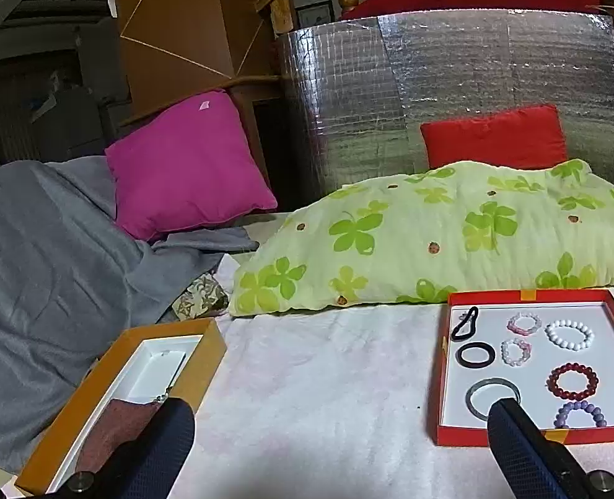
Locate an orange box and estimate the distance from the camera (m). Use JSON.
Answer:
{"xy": [195, 367], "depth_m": 0.504}

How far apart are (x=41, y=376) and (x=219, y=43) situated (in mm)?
901

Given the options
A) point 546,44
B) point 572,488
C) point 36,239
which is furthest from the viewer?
point 546,44

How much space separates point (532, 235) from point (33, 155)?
4612 millimetres

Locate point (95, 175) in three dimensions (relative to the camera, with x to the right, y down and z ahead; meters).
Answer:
(-0.597, -0.224, 0.943)

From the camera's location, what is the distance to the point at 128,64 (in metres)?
1.02

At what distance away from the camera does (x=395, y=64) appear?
1.00m

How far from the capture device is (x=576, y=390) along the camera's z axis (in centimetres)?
33.7

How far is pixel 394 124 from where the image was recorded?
1.08 metres

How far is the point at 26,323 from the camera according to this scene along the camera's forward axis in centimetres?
53.4

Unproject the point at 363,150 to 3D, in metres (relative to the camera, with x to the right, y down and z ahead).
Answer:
(0.170, -0.308, 1.148)

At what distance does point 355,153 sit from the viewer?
3.804 ft

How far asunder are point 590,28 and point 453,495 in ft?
3.83

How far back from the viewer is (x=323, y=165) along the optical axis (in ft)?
3.97

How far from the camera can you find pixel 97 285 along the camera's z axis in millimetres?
698

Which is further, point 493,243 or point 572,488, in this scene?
point 493,243

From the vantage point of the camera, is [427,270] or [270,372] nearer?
[270,372]

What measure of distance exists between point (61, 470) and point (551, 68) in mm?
1383
